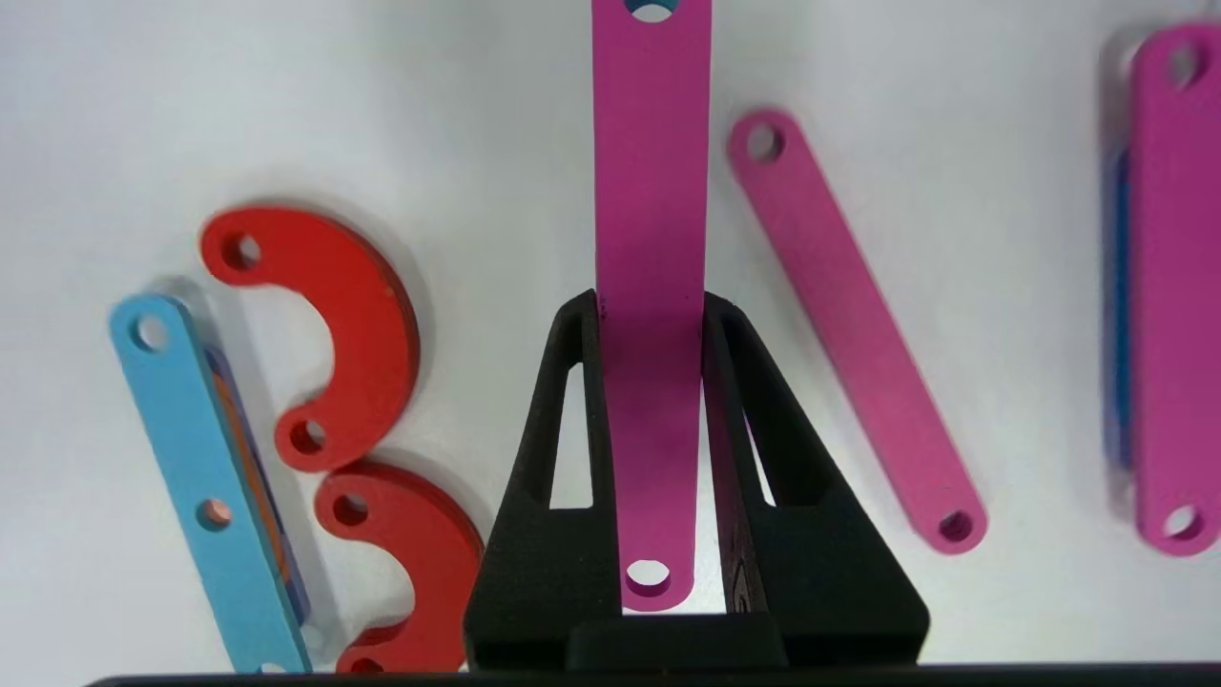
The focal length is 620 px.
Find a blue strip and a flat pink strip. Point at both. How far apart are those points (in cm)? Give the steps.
Blue strip: at (206, 487), depth ≈ 16.1 cm
Flat pink strip: at (652, 190), depth ≈ 11.4 cm
Gap in the image plane ≈ 13.2 cm
Depth gap = 16.1 − 11.4 = 4.7 cm
Straight-line distance = √(gap in the image plane² + depth gap²) = √(13.2² + 4.7²) = 14.0 cm
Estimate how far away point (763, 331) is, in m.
0.16
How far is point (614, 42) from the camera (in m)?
0.11
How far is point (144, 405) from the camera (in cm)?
15.7
